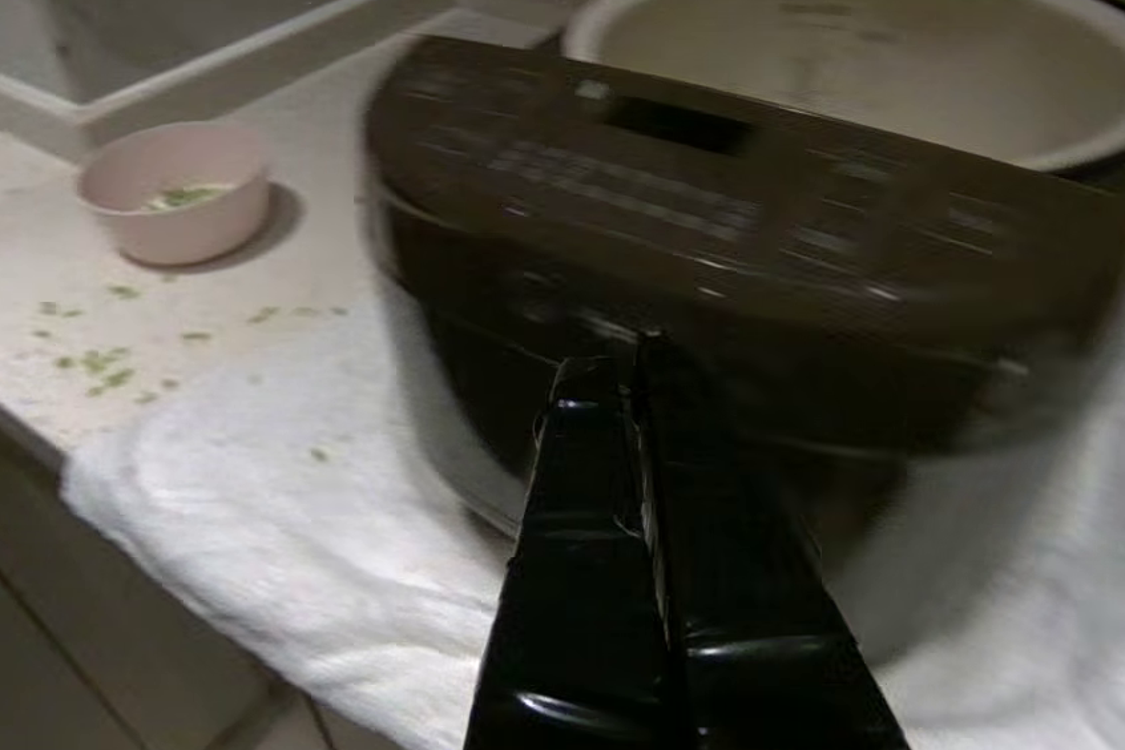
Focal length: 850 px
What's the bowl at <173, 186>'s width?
123 mm.

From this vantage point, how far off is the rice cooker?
224 mm.

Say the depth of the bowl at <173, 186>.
600 mm.

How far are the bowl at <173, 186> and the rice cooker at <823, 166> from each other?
522 mm.

